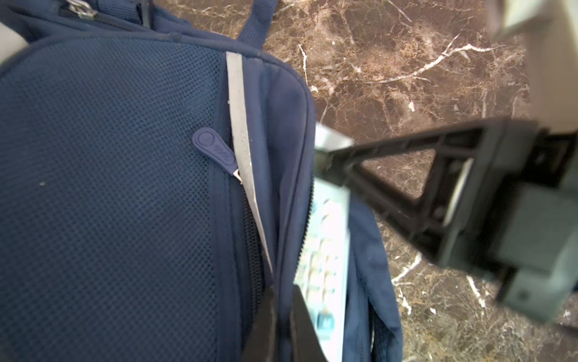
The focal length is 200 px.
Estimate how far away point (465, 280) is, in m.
0.228
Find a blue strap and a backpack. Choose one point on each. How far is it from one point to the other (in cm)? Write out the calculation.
Blue strap: at (256, 29), depth ~ 19.8 cm
Backpack: at (133, 207), depth ~ 9.6 cm
Difference in the image plane ~ 15.7 cm
Depth difference = 19.8 - 9.6 = 10.2 cm
Straight-line distance = sqrt(difference in the image plane**2 + depth difference**2) = sqrt(15.7**2 + 10.2**2) = 18.7 cm
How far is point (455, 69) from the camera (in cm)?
26.2
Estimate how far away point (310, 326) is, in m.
0.068
